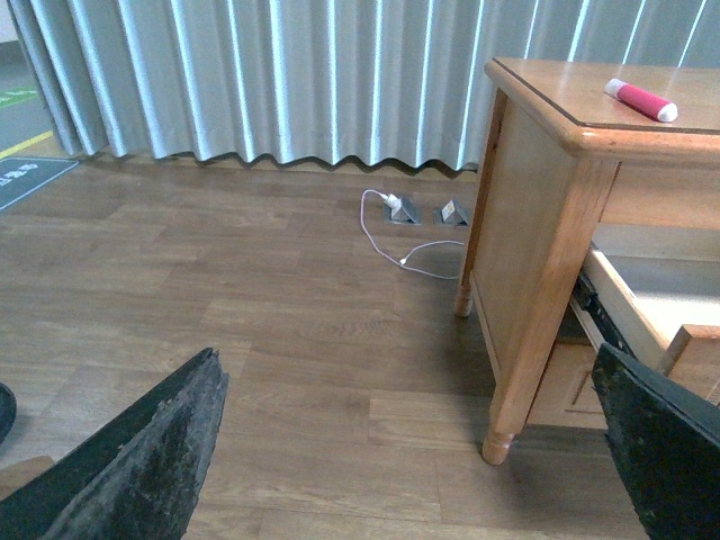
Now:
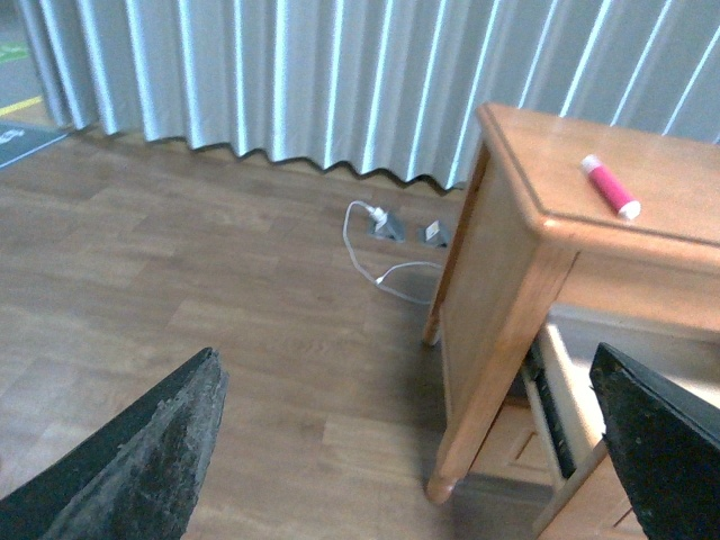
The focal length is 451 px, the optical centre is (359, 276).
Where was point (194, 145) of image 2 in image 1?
[202, 158]
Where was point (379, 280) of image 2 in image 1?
[403, 261]
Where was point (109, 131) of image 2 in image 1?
[119, 153]
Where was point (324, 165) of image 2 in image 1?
[332, 162]
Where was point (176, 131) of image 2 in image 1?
[183, 146]
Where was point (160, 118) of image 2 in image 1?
[166, 135]
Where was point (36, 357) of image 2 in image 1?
[77, 366]
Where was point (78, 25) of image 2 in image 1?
[80, 53]
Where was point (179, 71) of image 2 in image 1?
[181, 85]
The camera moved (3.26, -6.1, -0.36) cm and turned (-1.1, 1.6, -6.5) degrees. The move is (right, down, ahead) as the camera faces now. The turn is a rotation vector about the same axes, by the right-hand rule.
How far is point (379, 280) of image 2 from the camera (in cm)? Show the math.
In image 1: (403, 261)
Lens distortion: small
With the camera's turn undone = (403, 261) rotated by (1.1, -1.6, 6.5) degrees = (392, 257)
Shift in y = 257 − 280 = -23 px
Pixels from centre = 257 − 276 = -19 px
Depth = (focal length × move down − pixels from centre × move ahead) ÷ shift = (451 × (-6.1) − (-19) × (-0.36)) ÷ (-23) = (-2751.1 − 6.84) ÷ (-23) = -2757.94 ÷ (-23) = 119.9 cm
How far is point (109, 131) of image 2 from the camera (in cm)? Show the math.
In image 1: (119, 153)
Lens distortion: small
With the camera's turn undone = (119, 153) rotated by (1.1, -1.6, 6.5) degrees = (117, 114)
Shift in y = 114 − 131 = -17 px
Pixels from centre = 114 − 276 = -162 px
Depth = (focal length × move down − pixels from centre × move ahead) ÷ shift = (451 × (-6.1) − (-162) × (-0.36)) ÷ (-17) = (-2751.1 − 58.32) ÷ (-17) = -2809.42 ÷ (-17) = 165.3 cm
